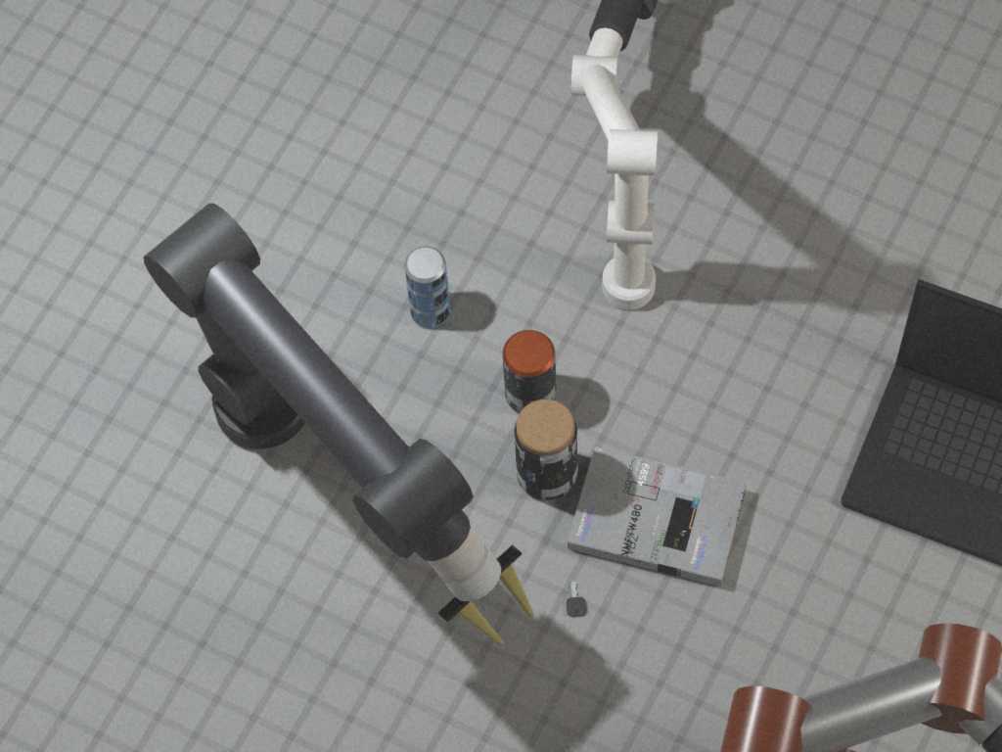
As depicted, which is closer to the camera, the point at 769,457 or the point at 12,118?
the point at 769,457

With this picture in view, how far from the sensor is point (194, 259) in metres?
3.063

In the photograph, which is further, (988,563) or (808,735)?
(988,563)

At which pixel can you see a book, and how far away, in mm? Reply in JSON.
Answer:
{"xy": [657, 516], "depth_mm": 3275}

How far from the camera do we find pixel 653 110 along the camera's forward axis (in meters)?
3.563

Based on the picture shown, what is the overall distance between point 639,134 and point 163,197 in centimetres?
75.5

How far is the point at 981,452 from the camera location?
3311mm

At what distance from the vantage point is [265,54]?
3622 mm

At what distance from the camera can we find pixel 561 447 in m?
3.186

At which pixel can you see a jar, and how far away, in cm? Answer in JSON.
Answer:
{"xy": [546, 449], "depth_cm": 318.4}

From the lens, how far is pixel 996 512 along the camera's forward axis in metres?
3.276

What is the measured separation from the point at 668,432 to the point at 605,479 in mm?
114

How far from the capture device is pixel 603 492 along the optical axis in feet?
10.801

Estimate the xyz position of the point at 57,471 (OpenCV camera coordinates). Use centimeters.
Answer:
(-56.9, 12.2, 335.3)

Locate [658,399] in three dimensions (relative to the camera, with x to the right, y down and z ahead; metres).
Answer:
(0.203, 0.030, 3.372)

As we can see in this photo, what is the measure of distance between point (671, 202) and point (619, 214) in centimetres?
28.0

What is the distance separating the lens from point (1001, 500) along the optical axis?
3.283 m

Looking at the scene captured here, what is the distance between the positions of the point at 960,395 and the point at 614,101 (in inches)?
23.16

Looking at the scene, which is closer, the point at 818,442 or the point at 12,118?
the point at 818,442
